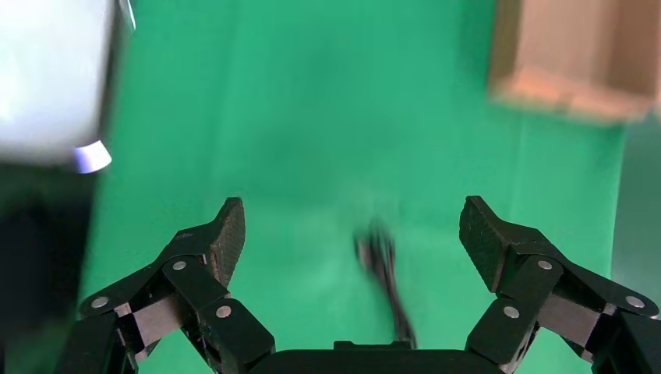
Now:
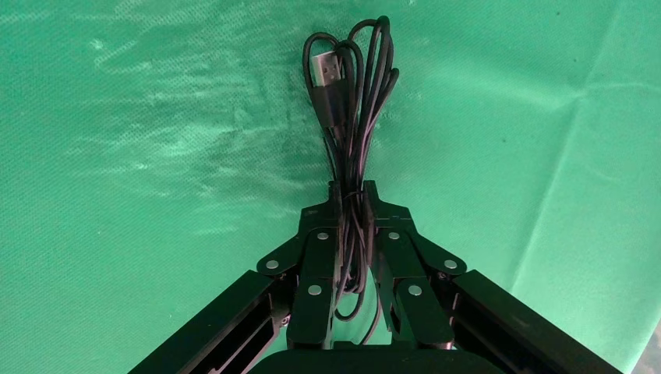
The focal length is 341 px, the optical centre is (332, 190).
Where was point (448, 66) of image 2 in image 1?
[431, 233]
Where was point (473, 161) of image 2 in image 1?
[449, 273]
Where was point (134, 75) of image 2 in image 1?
[308, 246]
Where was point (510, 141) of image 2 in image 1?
[465, 263]
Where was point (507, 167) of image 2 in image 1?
[466, 275]
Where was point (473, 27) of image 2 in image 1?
[439, 217]
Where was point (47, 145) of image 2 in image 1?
[275, 275]
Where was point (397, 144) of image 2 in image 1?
[412, 267]
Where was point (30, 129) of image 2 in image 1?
[270, 269]
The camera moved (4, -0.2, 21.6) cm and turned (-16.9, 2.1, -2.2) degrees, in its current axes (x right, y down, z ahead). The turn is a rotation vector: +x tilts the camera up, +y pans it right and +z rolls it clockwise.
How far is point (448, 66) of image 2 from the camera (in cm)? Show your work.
Same point in image 1: (431, 233)
Lens distortion: small
Corrected for the turn = (431, 233) rotated by (16.9, -2.1, 2.2) degrees = (418, 135)
Shift in y = 135 − 66 = 69 px
Pixels from centre = 135 − 190 = -55 px
Depth = (focal length × move down − pixels from centre × move ahead) ÷ shift = (341 × (-0.2) − (-55) × 21.6) ÷ 69 = (-68.2 − (-1188)) ÷ 69 = 1119.8 ÷ 69 = 16.2 cm
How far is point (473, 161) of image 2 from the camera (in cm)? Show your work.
Same point in image 1: (449, 273)
Lens distortion: small
Corrected for the turn = (449, 273) rotated by (16.9, -2.1, 2.2) degrees = (431, 174)
Shift in x = 431 − 473 = -42 px
Pixels from centre = 431 − 332 = 99 px
Depth = (focal length × move right − pixels from centre × move ahead) ÷ shift = (341 × 4 − 99 × 21.6) ÷ (-42) = (1364 − 2138.4) ÷ (-42) = -774.4 ÷ (-42) = 18.4 cm
